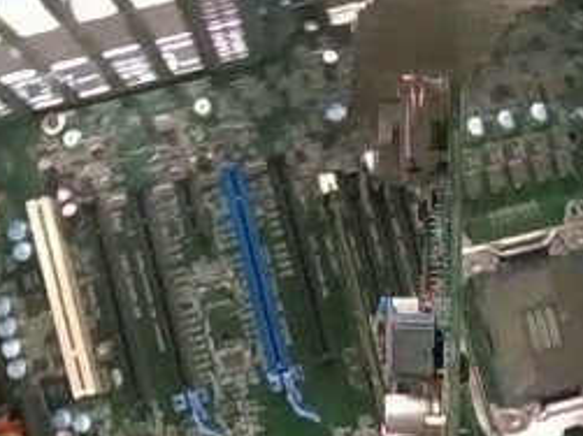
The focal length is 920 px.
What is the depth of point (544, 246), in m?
0.402
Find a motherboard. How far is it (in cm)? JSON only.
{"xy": [191, 246], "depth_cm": 39.8}
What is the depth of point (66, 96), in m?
0.382
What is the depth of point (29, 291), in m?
0.393
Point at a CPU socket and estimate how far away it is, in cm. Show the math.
Location: (549, 318)
Edge pixels: (521, 234), (569, 430)
Span in the image = sqrt((569 - 521)^2 + (430 - 234)^2) = 202 px
True span ≈ 8.8 cm
Depth = focal length * true span / span in the image = 920 * 8.8 / 202 = 40.1 cm
